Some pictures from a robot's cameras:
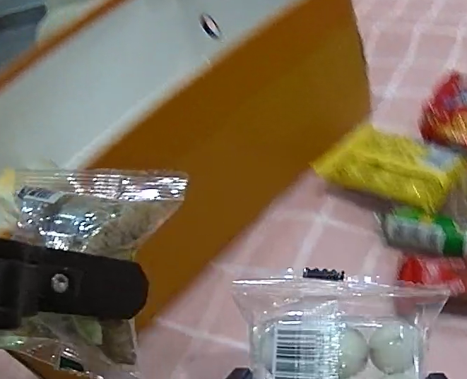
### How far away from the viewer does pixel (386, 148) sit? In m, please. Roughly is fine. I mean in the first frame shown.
0.33 meters

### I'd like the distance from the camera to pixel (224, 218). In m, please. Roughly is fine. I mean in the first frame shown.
0.33 meters

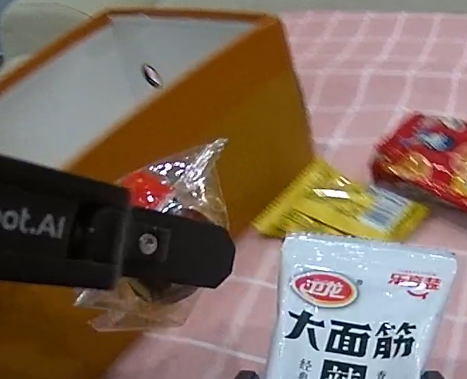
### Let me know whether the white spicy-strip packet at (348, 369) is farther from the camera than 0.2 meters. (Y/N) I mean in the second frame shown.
N

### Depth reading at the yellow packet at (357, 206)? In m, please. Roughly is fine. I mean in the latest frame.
0.31 meters

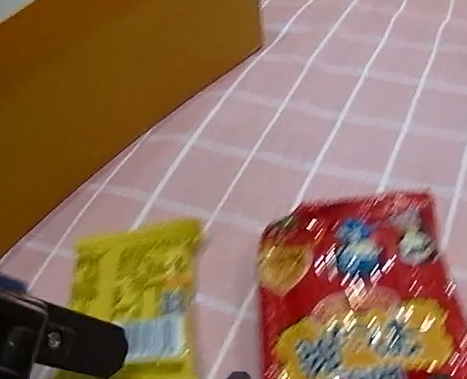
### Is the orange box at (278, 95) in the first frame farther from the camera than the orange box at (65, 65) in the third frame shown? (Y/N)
Y

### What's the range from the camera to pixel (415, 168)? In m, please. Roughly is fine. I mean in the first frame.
0.30 meters

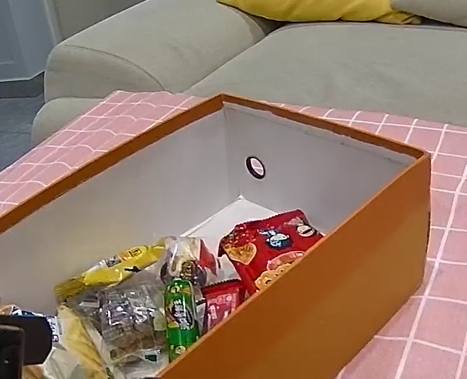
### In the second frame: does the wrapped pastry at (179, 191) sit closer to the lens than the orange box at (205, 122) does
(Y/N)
Y

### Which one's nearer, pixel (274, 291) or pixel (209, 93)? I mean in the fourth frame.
pixel (274, 291)

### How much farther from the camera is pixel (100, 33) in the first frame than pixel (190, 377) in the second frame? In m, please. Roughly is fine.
0.18 meters

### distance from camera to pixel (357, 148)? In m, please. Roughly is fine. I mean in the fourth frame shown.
0.38 meters

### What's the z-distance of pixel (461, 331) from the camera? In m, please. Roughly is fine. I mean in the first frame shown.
0.24 meters

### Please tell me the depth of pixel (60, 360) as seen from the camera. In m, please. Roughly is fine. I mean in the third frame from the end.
0.26 meters

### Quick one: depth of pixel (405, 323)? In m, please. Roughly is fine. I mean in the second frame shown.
0.14 meters

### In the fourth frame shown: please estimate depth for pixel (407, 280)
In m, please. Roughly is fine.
0.36 meters

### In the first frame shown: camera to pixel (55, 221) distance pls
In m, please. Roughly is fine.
0.17 meters

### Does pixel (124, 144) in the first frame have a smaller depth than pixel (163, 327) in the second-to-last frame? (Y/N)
N

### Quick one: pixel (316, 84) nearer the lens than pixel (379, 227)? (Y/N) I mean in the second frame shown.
N

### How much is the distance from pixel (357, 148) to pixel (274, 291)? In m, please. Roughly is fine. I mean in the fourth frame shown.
0.17 meters

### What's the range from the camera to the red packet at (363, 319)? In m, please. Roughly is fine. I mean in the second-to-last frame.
0.18 meters

